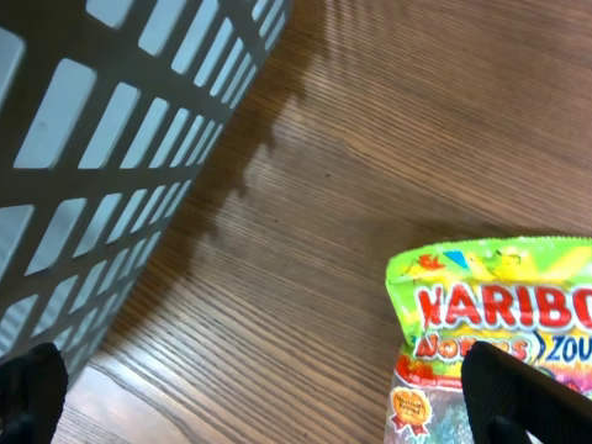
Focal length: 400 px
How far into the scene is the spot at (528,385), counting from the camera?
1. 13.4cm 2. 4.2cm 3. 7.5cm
3
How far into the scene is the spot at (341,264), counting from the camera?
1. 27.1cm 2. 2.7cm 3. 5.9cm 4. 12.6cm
1
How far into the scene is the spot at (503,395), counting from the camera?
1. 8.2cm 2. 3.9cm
1
